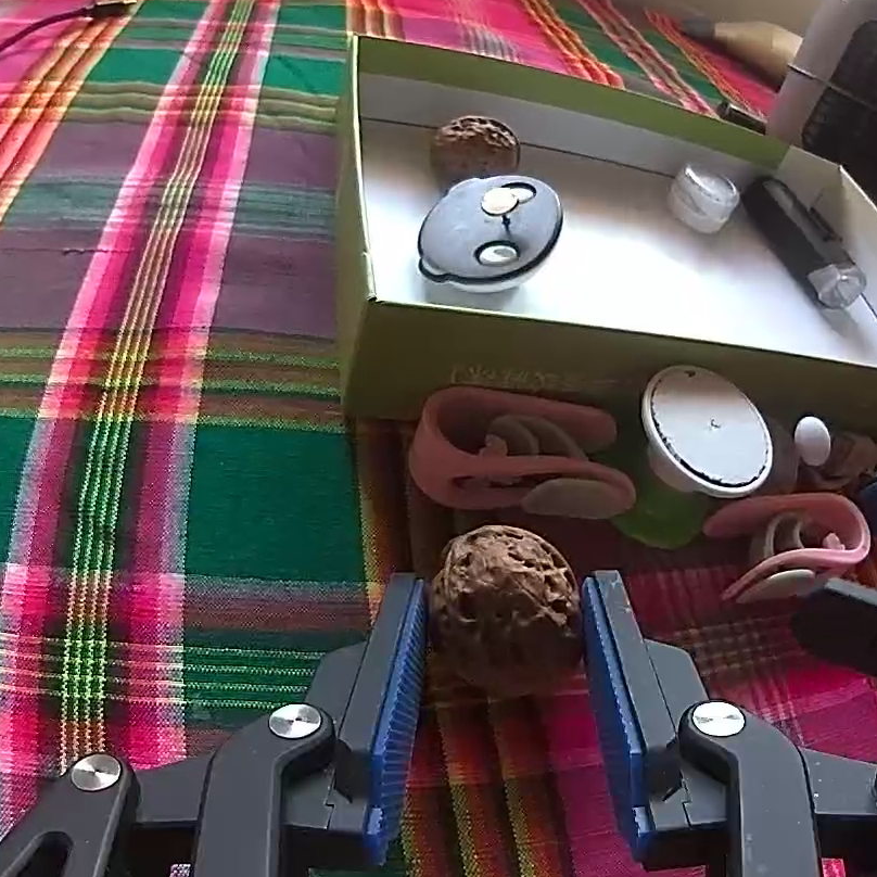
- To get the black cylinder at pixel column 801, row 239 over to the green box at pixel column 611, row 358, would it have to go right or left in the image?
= left
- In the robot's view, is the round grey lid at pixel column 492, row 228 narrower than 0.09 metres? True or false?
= true
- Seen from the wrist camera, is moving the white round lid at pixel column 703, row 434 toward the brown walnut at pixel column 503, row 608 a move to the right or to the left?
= left
